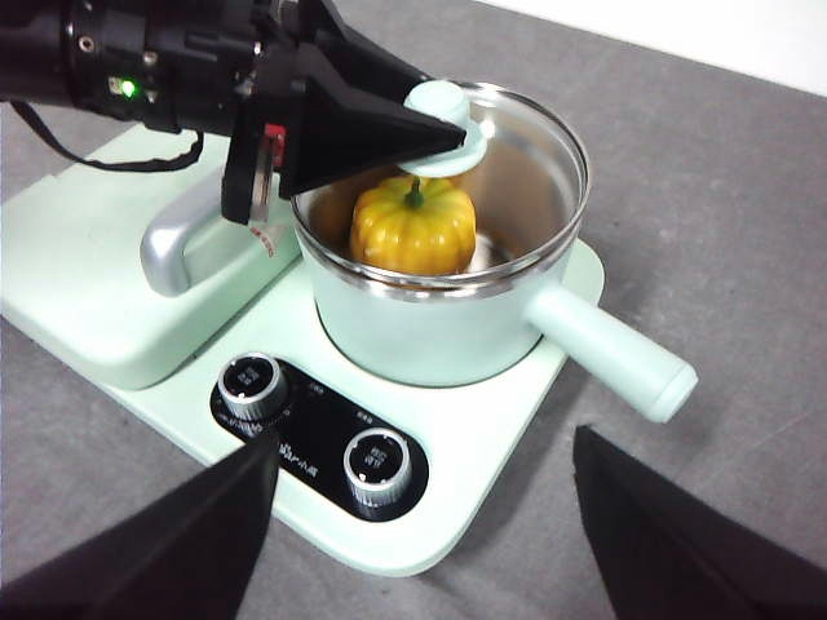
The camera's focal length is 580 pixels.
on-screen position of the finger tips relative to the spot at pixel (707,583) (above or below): above
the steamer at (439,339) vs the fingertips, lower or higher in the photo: higher
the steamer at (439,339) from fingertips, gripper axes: 8 mm right, 48 mm down, 162 mm forward
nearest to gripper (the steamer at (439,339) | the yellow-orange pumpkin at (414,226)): the steamer
